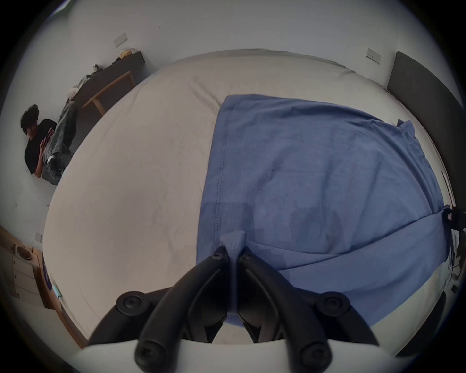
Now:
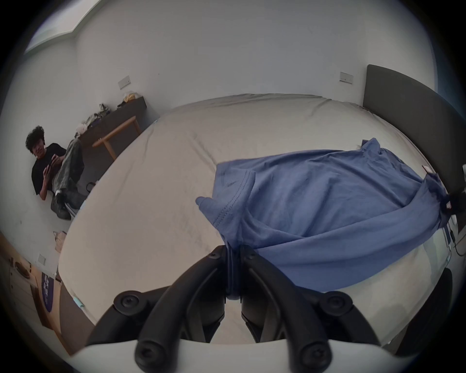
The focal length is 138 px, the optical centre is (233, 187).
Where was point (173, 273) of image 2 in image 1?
[145, 273]
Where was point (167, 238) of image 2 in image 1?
[137, 215]
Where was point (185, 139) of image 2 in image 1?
[182, 84]
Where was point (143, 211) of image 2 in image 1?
[115, 173]
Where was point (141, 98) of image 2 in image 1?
[138, 53]
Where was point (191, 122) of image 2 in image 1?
[193, 69]
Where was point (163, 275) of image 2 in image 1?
[133, 274]
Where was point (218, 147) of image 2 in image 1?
[225, 89]
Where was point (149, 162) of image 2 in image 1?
[135, 111]
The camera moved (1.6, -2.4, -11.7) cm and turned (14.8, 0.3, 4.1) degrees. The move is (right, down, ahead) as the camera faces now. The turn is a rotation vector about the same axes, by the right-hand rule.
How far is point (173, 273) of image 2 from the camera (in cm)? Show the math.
In image 1: (145, 273)
Lens distortion: too large to triangulate
Depth ≈ 20.1 cm
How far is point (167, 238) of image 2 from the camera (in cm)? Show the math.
In image 1: (137, 215)
Lens distortion: too large to triangulate
Depth ≈ 25.0 cm
